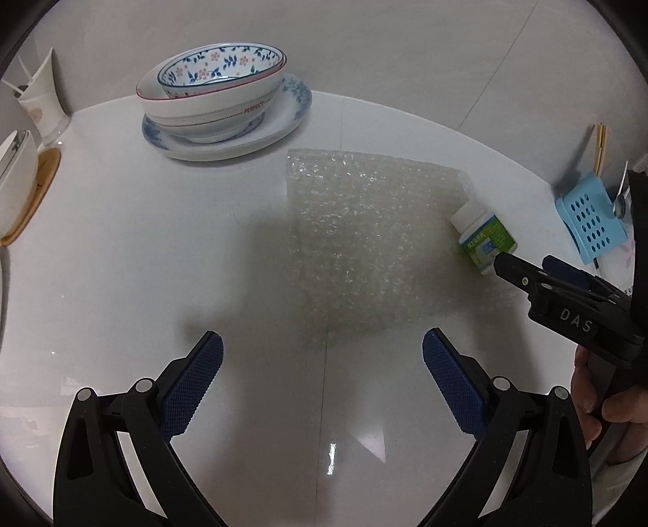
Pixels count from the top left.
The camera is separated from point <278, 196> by 218 mm.
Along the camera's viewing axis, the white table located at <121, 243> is 175 mm out.
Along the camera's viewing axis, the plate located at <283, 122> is 233 mm out.
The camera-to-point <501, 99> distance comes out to 240 mm.
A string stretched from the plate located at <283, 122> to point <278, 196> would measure 92 mm.
